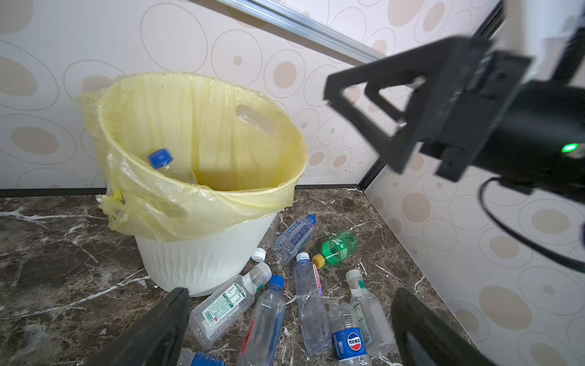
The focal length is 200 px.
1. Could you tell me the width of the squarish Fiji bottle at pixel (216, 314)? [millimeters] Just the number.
59
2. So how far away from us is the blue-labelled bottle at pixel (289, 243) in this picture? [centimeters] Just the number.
48.6
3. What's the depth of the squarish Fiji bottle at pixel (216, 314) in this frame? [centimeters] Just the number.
33.3
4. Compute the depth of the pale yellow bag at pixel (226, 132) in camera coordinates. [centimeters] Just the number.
42.6
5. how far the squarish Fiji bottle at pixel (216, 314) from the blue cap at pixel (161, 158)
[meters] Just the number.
0.249
